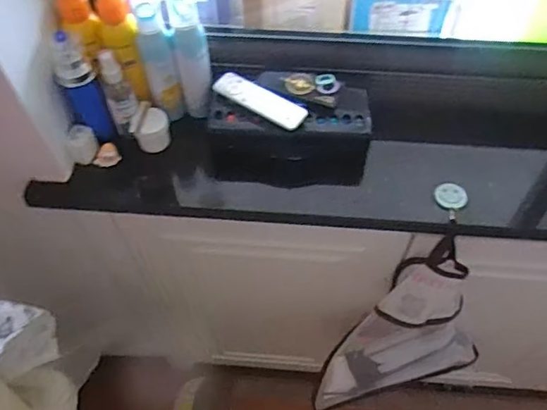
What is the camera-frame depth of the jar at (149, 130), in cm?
75.3
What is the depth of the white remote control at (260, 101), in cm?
71.9
